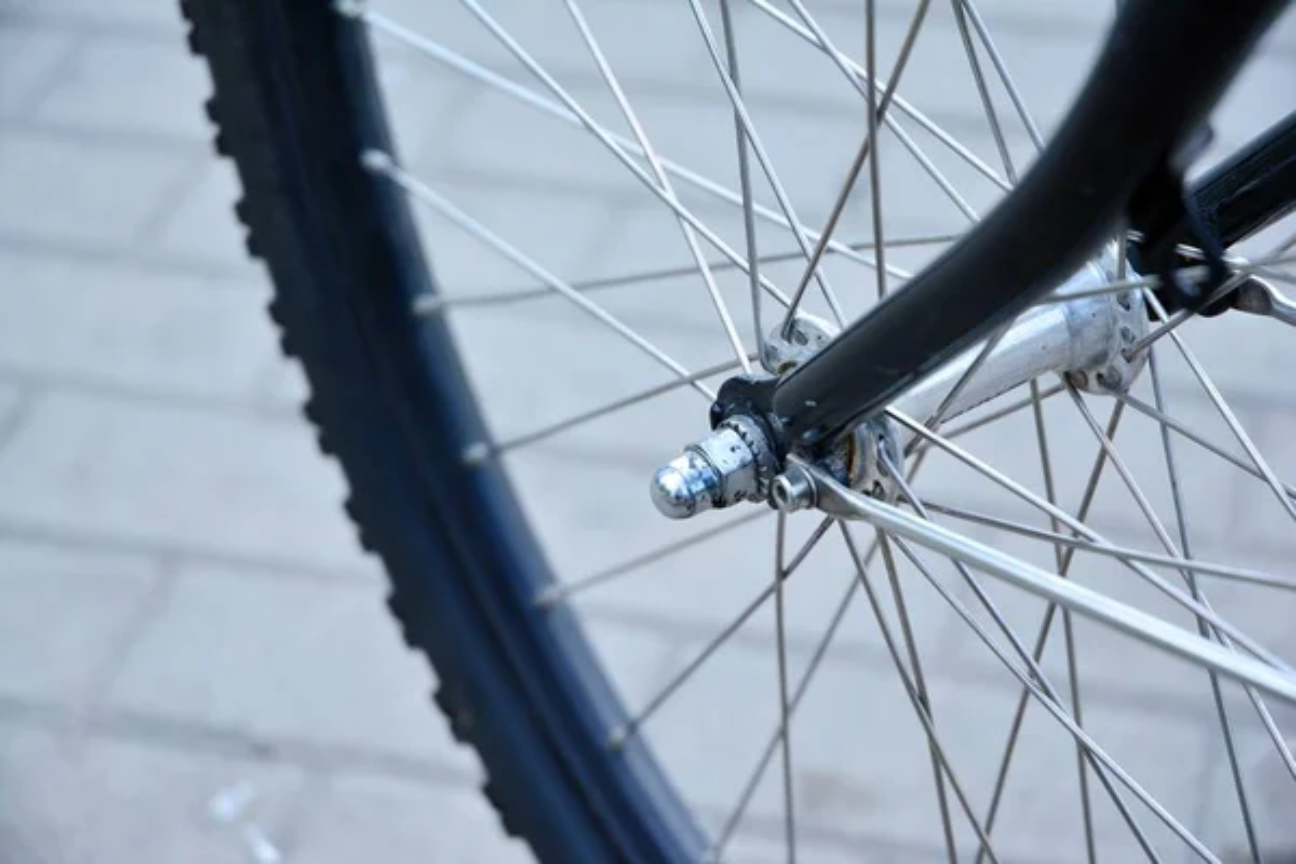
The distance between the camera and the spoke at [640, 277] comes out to 22.1 inches.
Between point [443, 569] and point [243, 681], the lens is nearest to point [443, 569].
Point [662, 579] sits 28.5 inches from the camera.
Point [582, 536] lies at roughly 29.0 inches from the camera.
